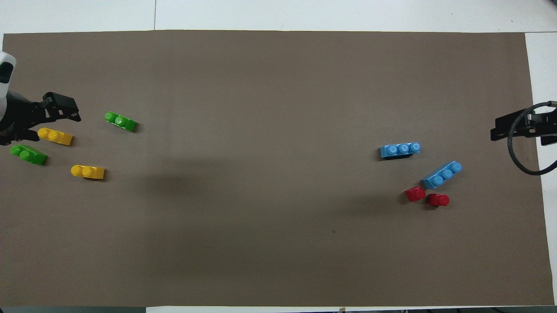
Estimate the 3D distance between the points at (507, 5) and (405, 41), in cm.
34.5
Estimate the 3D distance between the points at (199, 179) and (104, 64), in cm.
44.9
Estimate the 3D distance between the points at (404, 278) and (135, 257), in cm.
73.9
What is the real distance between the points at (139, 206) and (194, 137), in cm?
24.8
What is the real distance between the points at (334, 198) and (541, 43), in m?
0.783
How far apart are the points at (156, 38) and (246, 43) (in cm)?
26.7
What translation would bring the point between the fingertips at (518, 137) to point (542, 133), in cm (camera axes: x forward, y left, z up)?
-8.0, 2.7, 0.1
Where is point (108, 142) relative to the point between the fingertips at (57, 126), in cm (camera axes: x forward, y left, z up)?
24.8, 3.7, -2.1
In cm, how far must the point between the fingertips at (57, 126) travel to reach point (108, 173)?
26.3
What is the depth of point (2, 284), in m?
0.808
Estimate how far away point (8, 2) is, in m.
0.922
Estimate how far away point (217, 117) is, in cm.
87.5
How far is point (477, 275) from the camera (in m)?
0.817
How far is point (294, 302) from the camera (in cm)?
81.3
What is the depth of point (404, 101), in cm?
87.7
